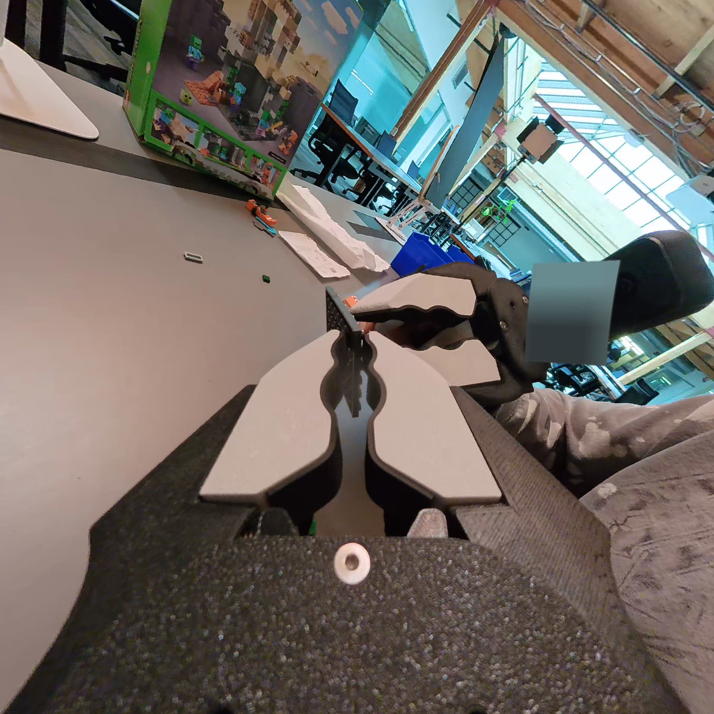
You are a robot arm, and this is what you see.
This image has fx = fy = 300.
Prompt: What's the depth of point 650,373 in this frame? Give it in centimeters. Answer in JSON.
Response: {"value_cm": 482.6}

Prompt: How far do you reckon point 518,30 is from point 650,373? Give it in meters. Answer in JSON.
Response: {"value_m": 5.323}

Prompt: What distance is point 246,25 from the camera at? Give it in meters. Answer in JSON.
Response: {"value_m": 0.334}

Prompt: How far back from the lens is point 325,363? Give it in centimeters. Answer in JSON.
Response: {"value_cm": 10.4}

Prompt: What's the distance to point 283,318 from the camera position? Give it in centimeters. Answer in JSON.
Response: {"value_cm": 31.6}

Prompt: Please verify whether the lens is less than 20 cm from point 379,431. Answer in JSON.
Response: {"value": true}

